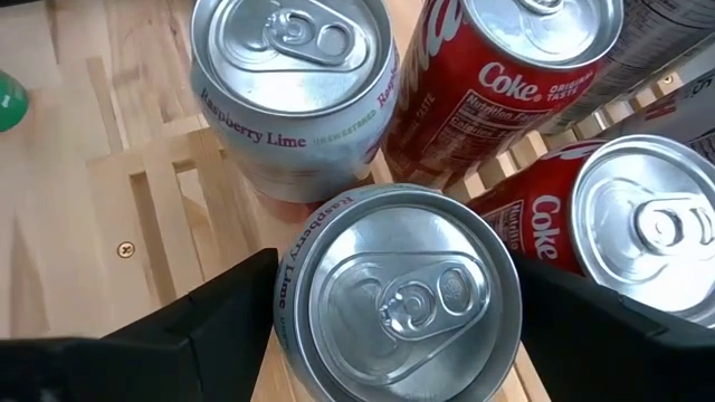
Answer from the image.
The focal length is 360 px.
Say which is more distant from the camera: the spot at (439, 374) or the spot at (186, 117). Return JSON.
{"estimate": "spot at (186, 117)"}
The can at (398, 293) farther than the spot at (621, 334) by? (Unit: centimeters) Roughly is fine. Return JSON.
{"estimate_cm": 2}
In this picture, how far from the camera is the spot at (503, 231)? (Unit: centimeters) Roughly is fine. Return JSON.
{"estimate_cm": 11}
Between the spot at (401, 95) and the spot at (133, 35), what's closest to the camera? Return JSON.
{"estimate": "spot at (401, 95)"}
Give me the depth of the spot at (333, 382). (Unit: centimeters) Roughly is fine. Return JSON.
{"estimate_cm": 8}
